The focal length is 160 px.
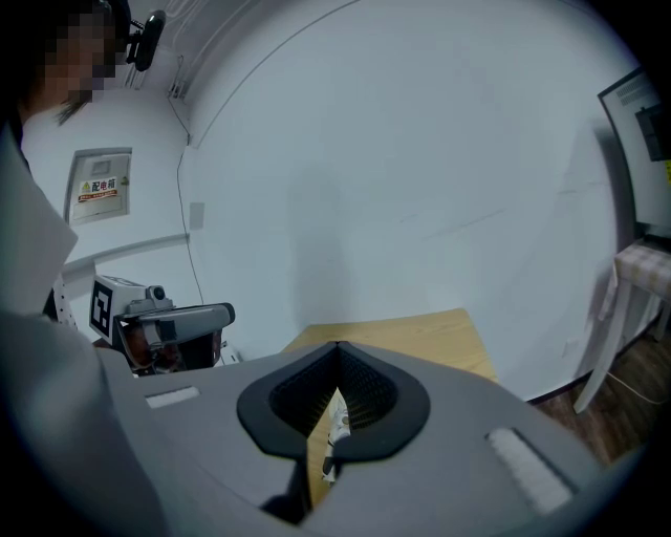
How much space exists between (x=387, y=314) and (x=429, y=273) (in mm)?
189

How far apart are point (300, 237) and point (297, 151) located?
0.32 m

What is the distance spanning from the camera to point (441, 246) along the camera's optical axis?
381 mm

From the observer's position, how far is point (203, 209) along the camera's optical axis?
88.2cm

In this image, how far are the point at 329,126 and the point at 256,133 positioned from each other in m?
0.39

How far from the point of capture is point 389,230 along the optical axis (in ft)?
1.42

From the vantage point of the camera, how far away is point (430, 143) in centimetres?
32.4

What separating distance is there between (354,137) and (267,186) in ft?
1.29

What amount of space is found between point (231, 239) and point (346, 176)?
0.72 meters

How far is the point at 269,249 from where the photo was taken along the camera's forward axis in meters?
0.67

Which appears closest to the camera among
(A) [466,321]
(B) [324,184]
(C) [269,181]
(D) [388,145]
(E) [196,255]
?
(A) [466,321]

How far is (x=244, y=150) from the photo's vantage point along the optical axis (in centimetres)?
60.0

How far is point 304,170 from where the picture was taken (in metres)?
0.50

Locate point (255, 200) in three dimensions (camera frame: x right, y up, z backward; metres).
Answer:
(-0.375, 0.289, -0.641)

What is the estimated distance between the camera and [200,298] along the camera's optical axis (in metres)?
0.90

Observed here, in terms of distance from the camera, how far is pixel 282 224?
60.3 cm

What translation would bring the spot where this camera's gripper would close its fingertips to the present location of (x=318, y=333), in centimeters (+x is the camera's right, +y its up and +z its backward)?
(-7.0, -21.2, -47.5)

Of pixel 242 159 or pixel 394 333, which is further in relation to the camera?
pixel 242 159

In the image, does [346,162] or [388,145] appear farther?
[346,162]

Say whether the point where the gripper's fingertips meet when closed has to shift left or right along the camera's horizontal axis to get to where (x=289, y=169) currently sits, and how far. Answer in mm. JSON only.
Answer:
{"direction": "left", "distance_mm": 172}

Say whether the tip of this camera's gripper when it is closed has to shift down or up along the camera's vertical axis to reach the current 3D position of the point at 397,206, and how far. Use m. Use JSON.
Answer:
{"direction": "up", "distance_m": 0.214}

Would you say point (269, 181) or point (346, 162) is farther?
point (269, 181)

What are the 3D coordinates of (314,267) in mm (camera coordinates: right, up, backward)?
(-90, -13, -587)

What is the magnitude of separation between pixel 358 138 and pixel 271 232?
48.6 cm

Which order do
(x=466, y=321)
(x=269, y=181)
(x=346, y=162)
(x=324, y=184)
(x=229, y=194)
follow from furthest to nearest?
(x=229, y=194) > (x=269, y=181) > (x=324, y=184) > (x=346, y=162) > (x=466, y=321)

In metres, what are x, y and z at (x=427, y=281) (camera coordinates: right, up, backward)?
(0.256, -0.049, -0.419)

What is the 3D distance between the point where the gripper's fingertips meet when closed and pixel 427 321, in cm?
41.0
